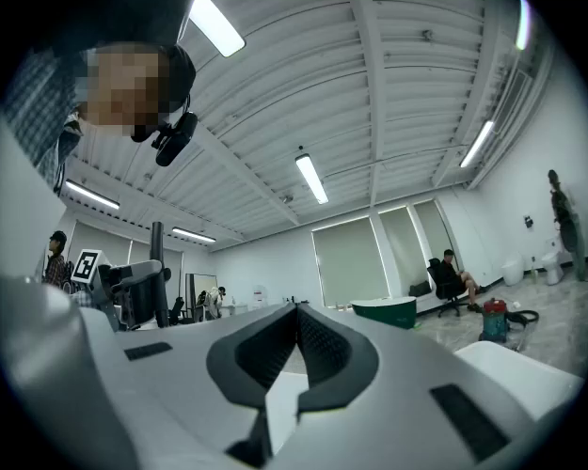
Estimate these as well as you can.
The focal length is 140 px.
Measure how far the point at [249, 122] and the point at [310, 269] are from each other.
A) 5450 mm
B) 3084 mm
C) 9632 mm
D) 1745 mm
B)
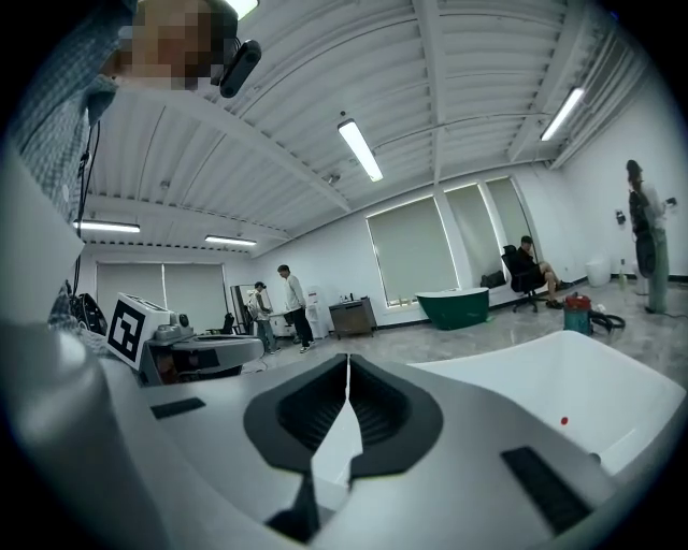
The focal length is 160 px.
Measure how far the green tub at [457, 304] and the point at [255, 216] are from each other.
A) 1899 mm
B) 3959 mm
B)
